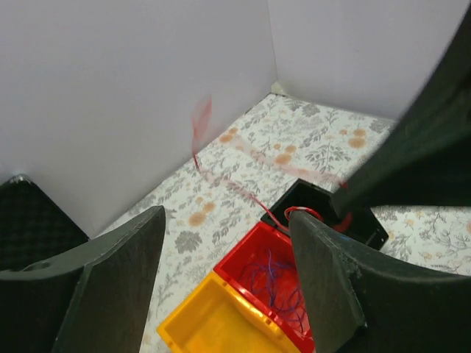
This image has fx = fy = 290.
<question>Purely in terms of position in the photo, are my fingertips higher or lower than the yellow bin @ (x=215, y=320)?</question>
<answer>In the photo, the fingertips appear higher than the yellow bin @ (x=215, y=320).</answer>
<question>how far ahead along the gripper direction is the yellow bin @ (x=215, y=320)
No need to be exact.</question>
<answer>2 in ahead.</answer>
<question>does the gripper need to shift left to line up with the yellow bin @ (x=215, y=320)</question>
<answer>yes</answer>
